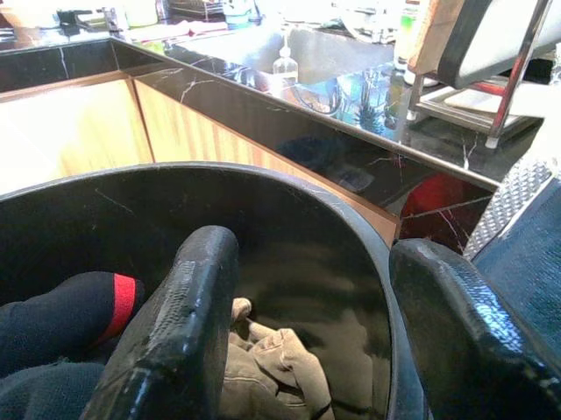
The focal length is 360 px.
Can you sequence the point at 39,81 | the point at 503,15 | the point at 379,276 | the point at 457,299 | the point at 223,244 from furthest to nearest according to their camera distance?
the point at 39,81 → the point at 503,15 → the point at 379,276 → the point at 223,244 → the point at 457,299

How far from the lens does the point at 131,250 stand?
28.7 centimetres

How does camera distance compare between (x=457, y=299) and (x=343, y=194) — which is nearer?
(x=457, y=299)

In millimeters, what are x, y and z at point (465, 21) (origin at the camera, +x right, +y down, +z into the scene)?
(152, -159, 296)

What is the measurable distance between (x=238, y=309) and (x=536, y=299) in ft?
0.733

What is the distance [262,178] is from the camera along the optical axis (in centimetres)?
24.8

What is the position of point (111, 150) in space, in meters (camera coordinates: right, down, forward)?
(-0.572, -0.201, 1.182)

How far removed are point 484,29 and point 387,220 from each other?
0.249 meters

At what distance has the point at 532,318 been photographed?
26.2 cm

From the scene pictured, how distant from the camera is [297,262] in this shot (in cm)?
25.6

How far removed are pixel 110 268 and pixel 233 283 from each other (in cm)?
23.3

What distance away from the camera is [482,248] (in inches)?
13.80

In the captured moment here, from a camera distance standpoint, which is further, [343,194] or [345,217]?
[343,194]

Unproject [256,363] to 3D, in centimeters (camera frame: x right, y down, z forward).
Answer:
(-2.0, 11.1, 25.7)

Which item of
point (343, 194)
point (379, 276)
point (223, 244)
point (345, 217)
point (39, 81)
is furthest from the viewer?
point (39, 81)

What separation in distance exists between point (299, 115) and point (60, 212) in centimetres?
36.6

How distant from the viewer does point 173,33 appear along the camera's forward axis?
3.449 feet

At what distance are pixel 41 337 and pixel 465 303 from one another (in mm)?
188

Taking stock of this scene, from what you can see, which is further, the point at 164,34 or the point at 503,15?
the point at 164,34

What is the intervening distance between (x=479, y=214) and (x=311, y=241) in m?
0.222

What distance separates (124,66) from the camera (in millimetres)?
1065

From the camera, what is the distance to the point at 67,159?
3.631 feet

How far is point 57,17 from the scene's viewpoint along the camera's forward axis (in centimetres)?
124.6
